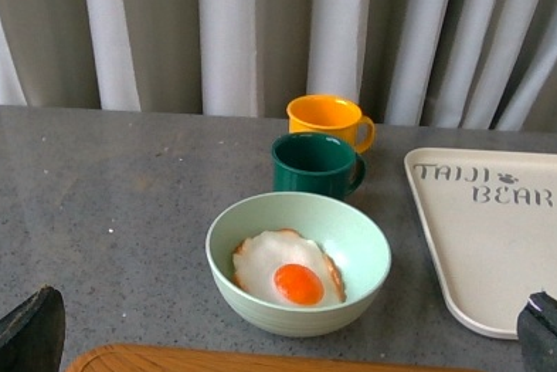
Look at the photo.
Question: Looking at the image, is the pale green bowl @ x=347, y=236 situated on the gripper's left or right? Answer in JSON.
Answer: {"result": "right"}

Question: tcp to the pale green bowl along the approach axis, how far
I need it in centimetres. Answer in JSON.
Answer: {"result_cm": 28.3}

